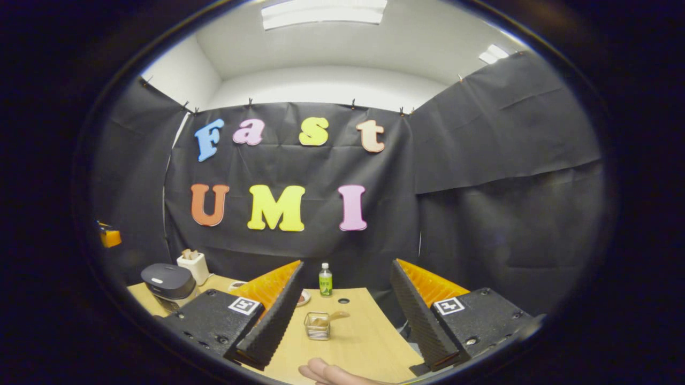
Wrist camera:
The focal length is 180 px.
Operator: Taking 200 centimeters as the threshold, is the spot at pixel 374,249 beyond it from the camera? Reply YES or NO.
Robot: NO.
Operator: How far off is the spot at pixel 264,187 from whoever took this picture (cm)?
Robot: 102.6 centimeters.
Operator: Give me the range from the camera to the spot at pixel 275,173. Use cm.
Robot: 106.3 centimeters.
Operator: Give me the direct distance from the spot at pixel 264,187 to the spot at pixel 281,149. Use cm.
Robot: 32.0 centimeters.
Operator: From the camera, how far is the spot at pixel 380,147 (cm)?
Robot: 117.5 centimeters.
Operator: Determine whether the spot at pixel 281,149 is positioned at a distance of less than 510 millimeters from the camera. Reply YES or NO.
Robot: NO.
